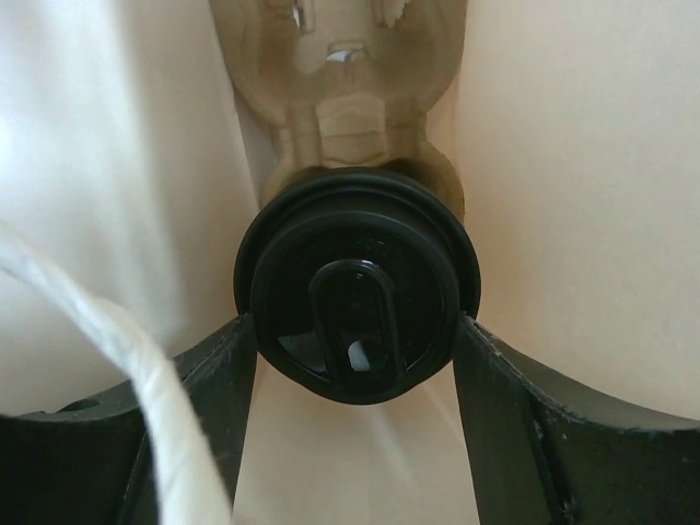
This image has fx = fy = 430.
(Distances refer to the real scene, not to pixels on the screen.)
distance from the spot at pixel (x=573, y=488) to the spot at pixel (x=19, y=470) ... 74 mm
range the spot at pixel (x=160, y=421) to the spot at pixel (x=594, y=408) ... 74 mm
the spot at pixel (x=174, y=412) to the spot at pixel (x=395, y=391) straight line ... 84 mm
